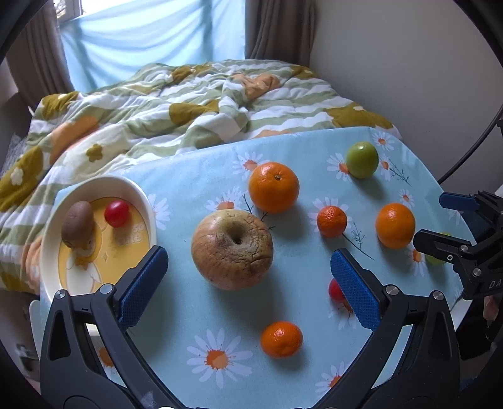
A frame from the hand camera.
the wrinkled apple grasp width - 6.7cm
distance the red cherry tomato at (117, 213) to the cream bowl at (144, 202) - 4.3cm
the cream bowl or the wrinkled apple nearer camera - The wrinkled apple
